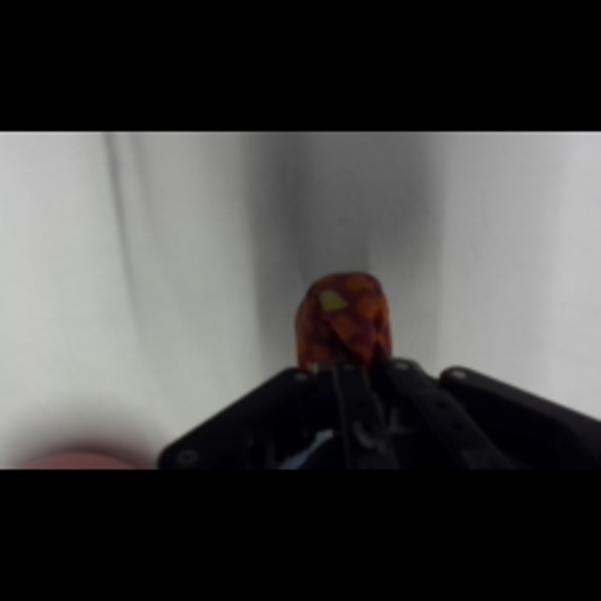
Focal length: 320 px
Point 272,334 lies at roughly 25.0 centimetres from the camera.
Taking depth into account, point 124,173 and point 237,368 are 16.2 centimetres apart.
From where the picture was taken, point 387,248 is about 23.8 centimetres away.
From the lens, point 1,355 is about 25.0 centimetres away.
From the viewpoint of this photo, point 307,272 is 24.0 centimetres away.
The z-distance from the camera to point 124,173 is 22.4 centimetres.
